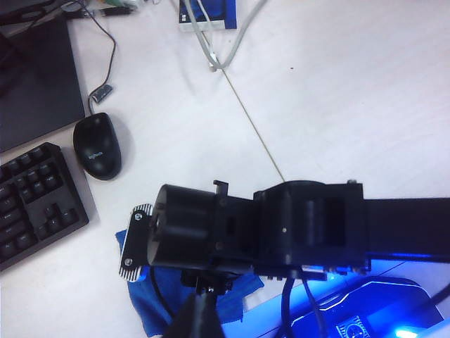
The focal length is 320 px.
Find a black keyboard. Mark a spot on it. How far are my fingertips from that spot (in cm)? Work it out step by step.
Where the fingertips would meet: at (199, 298), depth ≈ 9.5 cm
Black keyboard: at (41, 207), depth ≈ 45.4 cm
Ahead = object depth − fingertip depth = 45.4 − 9.5 = 35.9 cm
Right of the fingertips ≈ -26.0 cm
Down from the fingertips ≈ 1.5 cm
Total distance = √(ahead² + right² + down²) = √(35.9² + (-26.0)² + 1.5²) = 44.4 cm
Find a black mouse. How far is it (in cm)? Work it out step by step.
Location: (95, 144)
Opposite edges: (87, 117), (106, 179)
Apparent size = √((106 − 87)² + (179 − 117)²) = 65 px
Real size ≈ 10.5 cm
Depth = focal length × real size ÷ apparent size = 320 × 10.5 ÷ 65 = 51.7 cm
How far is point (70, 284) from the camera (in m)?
0.45
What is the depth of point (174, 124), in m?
0.51
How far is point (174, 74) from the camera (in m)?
0.53
